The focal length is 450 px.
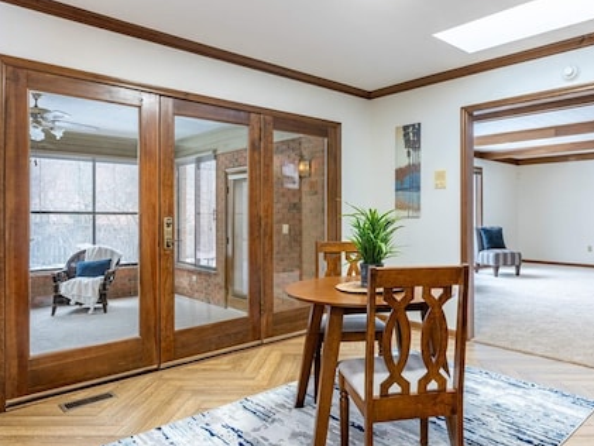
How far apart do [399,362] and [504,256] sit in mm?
6632

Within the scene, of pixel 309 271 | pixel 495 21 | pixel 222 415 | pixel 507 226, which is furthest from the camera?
pixel 507 226

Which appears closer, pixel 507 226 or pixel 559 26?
pixel 559 26

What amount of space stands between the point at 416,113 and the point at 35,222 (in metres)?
3.15

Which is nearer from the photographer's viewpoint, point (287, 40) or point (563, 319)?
point (287, 40)

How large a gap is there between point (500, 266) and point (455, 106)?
4.60 meters

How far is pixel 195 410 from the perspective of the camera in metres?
2.66

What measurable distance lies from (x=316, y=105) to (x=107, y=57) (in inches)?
70.6

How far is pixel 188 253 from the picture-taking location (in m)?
3.50

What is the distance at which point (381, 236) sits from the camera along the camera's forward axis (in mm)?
2299

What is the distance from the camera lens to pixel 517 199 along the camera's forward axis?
9622 millimetres

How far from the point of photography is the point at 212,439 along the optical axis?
7.50 ft

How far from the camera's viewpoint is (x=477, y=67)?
11.8 feet

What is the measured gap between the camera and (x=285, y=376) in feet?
10.3

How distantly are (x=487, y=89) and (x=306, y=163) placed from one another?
1.71 metres

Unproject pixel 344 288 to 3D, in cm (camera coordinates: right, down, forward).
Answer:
(26, 34, 232)

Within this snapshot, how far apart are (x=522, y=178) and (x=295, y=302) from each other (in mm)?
7660

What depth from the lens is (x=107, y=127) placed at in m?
3.15

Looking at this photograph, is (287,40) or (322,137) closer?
(287,40)

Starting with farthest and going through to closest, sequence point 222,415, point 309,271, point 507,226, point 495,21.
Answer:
point 507,226 > point 309,271 > point 495,21 > point 222,415

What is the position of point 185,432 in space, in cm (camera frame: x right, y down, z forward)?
(-55, 106, 238)

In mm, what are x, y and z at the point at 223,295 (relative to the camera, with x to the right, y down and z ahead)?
(-573, 585, 3741)

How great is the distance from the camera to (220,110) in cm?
361
